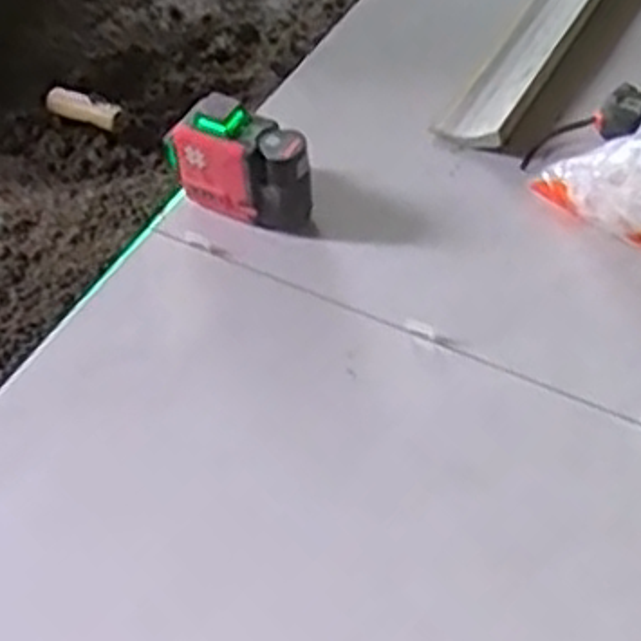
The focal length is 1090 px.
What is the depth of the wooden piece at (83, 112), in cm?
128.5
